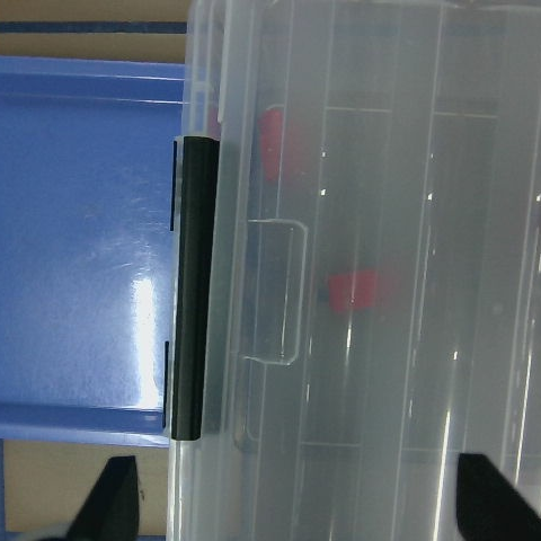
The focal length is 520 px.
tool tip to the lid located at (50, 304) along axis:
321 mm
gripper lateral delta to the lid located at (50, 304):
206 mm to the left
